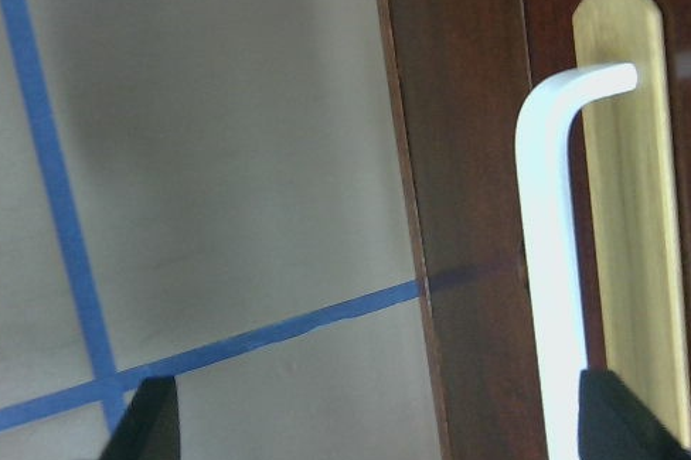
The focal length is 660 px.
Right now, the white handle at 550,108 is 83 millimetres from the gripper tips.
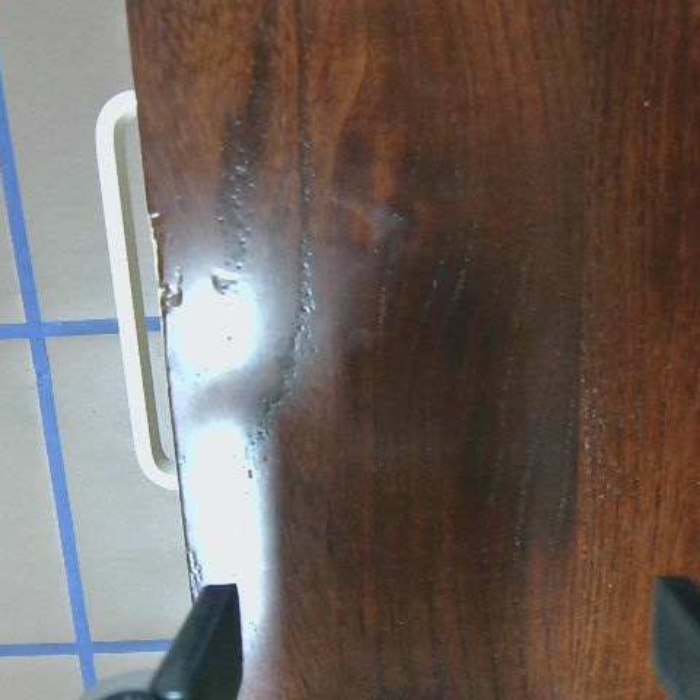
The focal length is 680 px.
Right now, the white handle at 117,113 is 221 millimetres from the gripper tips.
